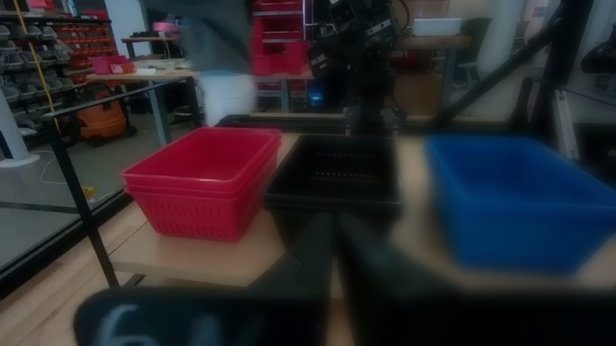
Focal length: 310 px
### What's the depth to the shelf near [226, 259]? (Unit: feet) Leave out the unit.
1.0

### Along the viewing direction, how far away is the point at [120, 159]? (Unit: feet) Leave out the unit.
10.0

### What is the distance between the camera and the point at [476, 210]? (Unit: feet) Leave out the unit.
0.8

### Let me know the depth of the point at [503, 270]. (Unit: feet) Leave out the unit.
0.9

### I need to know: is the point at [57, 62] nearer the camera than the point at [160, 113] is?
no

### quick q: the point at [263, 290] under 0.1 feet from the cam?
no

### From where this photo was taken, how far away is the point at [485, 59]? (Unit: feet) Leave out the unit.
12.9

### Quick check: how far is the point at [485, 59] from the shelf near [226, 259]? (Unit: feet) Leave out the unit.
15.1

